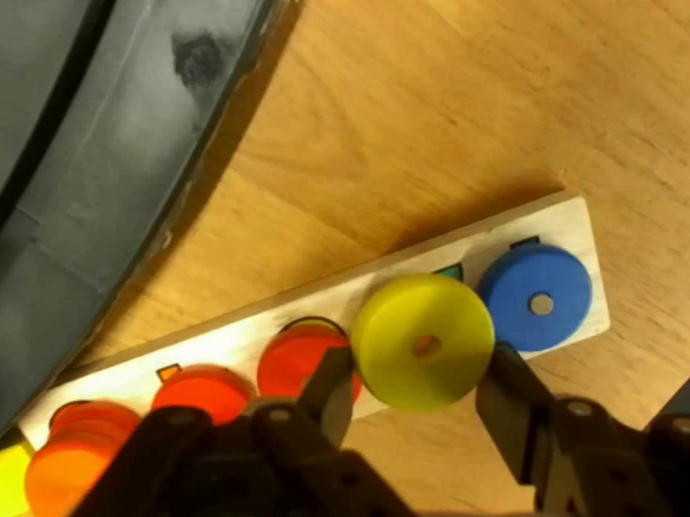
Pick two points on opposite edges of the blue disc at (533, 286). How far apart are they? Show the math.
True span ≈ 3.9 cm
Opposite edges: (514, 243), (560, 345)
Span in the image = √((560 − 514)² + (345 − 243)²) = 112 px
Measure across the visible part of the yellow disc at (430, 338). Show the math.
True span ≈ 3.6 cm
Opposite edges: (355, 361), (492, 320)
Span in the image = √((492 − 355)² + (361 − 320)²) = 143 px
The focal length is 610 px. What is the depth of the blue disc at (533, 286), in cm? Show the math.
Depth = focal length × true span / span in the image = 610 × 3.9 / 112 = 21.2 cm
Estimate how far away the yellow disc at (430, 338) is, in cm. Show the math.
Depth = focal length × true span / span in the image = 610 × 3.6 / 143 = 15.4 cm
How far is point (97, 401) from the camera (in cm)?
22.0
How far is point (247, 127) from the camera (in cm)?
20.0
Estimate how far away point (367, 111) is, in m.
0.200
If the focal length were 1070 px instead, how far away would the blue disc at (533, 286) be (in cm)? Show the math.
Depth = focal length × true span / span in the image = 1070 × 3.9 / 112 = 37.3 cm
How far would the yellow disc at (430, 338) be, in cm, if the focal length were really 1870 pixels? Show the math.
Depth = focal length × true span / span in the image = 1870 × 3.6 / 143 = 47.1 cm
